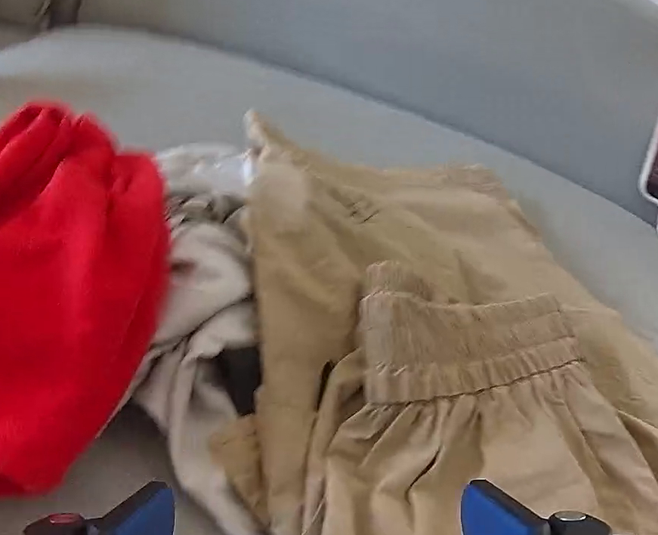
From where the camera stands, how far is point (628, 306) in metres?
0.440

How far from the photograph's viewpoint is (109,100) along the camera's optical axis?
0.468 metres

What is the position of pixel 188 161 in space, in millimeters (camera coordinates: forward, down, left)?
(389, -78, 99)

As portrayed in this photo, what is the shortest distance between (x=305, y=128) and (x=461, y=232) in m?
0.187

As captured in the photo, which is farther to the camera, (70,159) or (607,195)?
(607,195)

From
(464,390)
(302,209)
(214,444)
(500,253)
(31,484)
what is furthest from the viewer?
(500,253)

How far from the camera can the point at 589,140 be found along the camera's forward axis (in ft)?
1.940

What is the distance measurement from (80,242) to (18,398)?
2.32 inches

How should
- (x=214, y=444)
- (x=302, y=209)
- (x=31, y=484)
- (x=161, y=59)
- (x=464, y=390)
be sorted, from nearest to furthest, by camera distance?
(x=31, y=484) < (x=214, y=444) < (x=464, y=390) < (x=302, y=209) < (x=161, y=59)

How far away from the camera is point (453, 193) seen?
0.455 m

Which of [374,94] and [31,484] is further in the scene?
[374,94]

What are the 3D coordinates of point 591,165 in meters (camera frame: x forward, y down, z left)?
(0.596, -0.127, -0.302)

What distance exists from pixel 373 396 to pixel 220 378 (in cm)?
6.1

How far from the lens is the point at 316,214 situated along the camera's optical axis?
274 mm

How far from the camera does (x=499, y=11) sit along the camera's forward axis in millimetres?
582

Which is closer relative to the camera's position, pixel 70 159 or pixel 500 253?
pixel 70 159

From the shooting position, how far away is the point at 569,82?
1.914 ft

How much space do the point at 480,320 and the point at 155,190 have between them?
0.158 metres

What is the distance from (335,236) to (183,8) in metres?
0.519

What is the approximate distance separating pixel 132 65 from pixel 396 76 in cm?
29.1

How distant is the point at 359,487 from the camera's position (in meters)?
0.193

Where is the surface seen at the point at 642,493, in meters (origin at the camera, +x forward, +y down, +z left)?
(0.209, 0.096, -0.143)

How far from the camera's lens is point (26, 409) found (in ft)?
0.510
